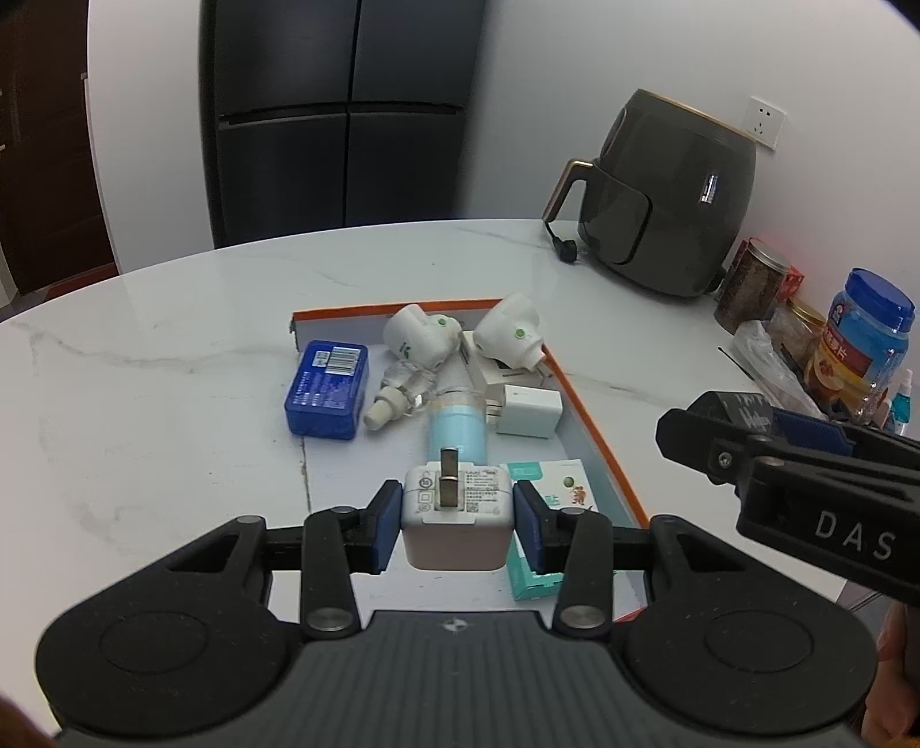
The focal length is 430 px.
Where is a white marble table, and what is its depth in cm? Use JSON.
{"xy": [144, 403], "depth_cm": 33.6}
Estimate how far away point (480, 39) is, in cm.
105.0
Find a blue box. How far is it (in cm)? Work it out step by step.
Location: (326, 388)
Opposite edges: (291, 384), (364, 395)
Size in pixels = √((364 - 291)² + (395 - 384)²) = 74 px
Actual size ≈ 6.2 cm
Depth = focal length × actual size / size in pixels = 430 × 6.2 / 74 = 36.0 cm
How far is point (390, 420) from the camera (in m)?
0.367
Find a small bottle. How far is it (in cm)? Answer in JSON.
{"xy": [397, 392], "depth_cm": 35.4}
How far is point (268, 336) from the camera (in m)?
0.424
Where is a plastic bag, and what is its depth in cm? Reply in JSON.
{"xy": [774, 366], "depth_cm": 47.0}
